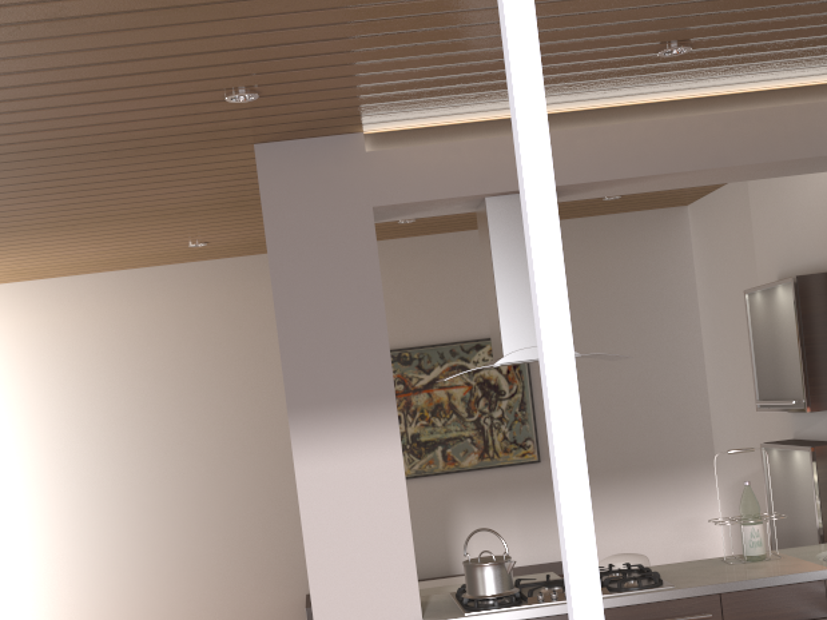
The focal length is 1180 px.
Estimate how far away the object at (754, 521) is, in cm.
476.7
